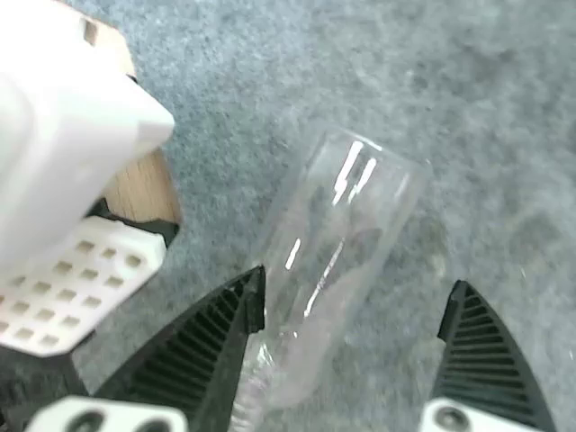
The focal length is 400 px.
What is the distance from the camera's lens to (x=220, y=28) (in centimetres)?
14.4

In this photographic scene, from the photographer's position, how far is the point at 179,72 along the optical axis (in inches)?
5.76

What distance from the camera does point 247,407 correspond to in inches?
6.89

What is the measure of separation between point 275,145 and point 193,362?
0.086 meters

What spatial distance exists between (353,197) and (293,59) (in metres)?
0.055

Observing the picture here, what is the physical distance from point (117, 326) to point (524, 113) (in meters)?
0.179

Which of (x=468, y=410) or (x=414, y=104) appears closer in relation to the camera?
(x=468, y=410)

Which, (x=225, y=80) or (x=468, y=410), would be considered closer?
(x=468, y=410)

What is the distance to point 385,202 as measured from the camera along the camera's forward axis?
6.19 inches

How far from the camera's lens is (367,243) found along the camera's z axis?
16.1cm

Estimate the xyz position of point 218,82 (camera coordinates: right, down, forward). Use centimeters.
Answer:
(-2.8, -4.9, 14.7)

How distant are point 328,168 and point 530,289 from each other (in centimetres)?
9.7

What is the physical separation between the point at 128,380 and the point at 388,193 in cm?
11.0

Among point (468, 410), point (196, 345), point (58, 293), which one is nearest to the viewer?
point (468, 410)

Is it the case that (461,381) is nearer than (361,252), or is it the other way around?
(461,381)

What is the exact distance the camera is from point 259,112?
150 mm

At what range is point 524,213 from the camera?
0.159m

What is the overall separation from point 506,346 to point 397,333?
76 mm

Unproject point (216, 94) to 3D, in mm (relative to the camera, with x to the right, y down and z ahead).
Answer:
(-29, -45, 148)

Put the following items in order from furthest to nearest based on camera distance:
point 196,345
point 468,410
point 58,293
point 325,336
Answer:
point 325,336 → point 58,293 → point 196,345 → point 468,410

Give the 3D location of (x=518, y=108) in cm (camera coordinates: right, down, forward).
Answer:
(8.3, -4.0, 15.1)

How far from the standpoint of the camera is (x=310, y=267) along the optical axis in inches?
6.39

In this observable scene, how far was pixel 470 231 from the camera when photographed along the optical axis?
16.0 centimetres
